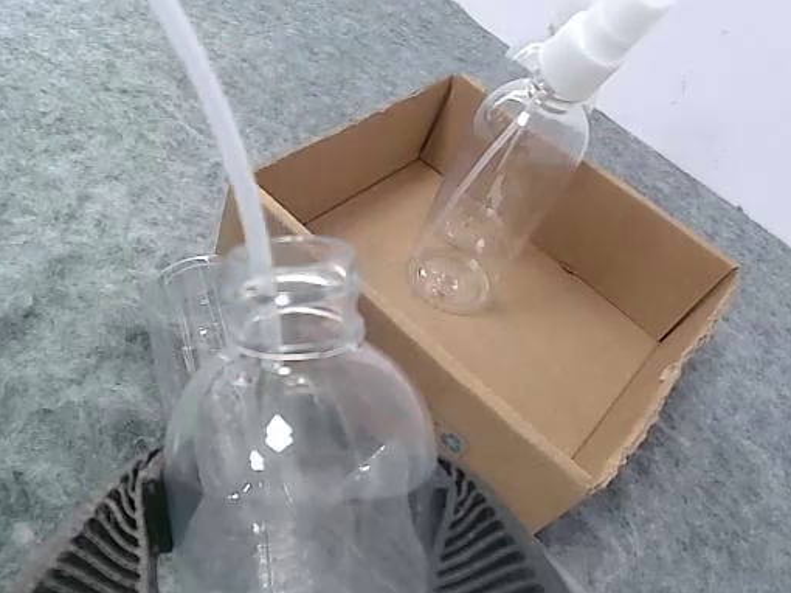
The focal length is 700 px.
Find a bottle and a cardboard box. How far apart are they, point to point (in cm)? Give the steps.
Bottle: at (518, 159), depth ≈ 26.0 cm
Cardboard box: at (546, 387), depth ≈ 29.6 cm
Offset across the image ≈ 9.1 cm
Depth offset = 29.6 - 26.0 = 3.6 cm
Distance = sqrt(offset across the image^2 + depth offset^2) = sqrt(9.1^2 + 3.6^2) = 9.8 cm
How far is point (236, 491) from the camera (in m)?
0.113
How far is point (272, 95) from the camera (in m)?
0.374
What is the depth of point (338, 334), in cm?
11.8
